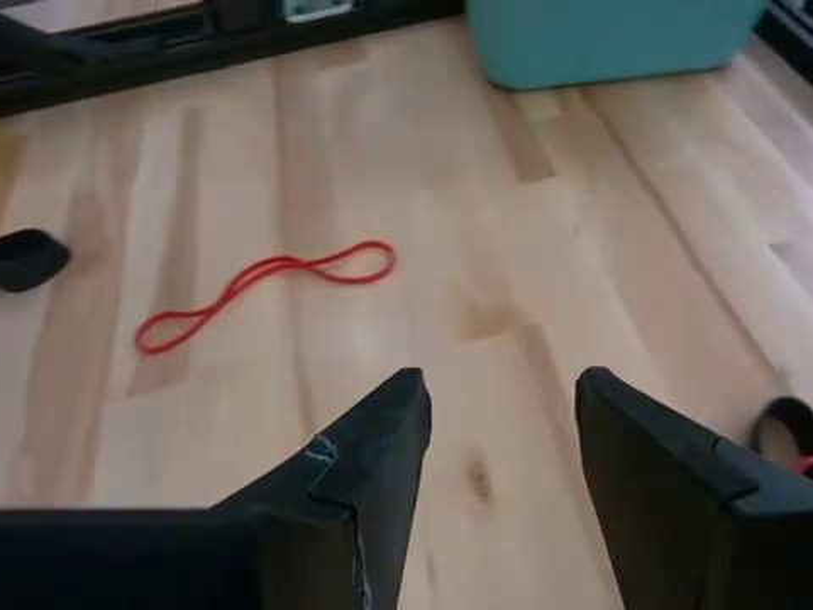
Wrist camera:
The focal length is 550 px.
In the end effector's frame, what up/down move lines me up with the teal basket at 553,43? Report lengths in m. Up 0.086 m.
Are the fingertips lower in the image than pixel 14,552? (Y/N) N.
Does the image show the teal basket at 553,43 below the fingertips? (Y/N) N.
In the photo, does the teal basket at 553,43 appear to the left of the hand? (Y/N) N
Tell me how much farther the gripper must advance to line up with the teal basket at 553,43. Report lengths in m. Roughly 0.284 m.
